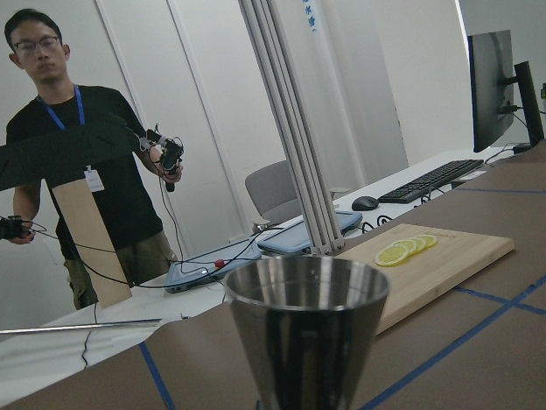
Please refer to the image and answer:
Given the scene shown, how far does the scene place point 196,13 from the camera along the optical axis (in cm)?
266.0

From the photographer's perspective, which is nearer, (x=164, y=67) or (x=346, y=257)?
(x=346, y=257)

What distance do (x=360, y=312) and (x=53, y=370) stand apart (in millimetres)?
958

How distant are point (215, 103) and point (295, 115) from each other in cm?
207.1

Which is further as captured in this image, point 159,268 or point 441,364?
point 159,268

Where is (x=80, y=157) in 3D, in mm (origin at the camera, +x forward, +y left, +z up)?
(1180, 557, 138)

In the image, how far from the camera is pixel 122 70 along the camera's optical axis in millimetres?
2483

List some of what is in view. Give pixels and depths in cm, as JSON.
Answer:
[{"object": "person", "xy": [122, 193], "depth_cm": 162.1}]

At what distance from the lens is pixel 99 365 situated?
66.4 cm

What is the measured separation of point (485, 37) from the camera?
1.146 metres

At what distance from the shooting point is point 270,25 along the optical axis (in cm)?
74.9

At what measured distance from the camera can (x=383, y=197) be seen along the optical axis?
58.03 inches

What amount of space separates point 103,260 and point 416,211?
900mm

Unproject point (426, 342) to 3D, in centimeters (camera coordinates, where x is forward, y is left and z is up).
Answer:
(47.8, -18.1, -16.2)

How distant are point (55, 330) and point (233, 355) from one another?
0.656 metres

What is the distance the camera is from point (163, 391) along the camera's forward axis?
54.1cm

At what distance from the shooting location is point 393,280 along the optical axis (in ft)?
2.008

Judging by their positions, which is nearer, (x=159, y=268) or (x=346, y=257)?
(x=346, y=257)
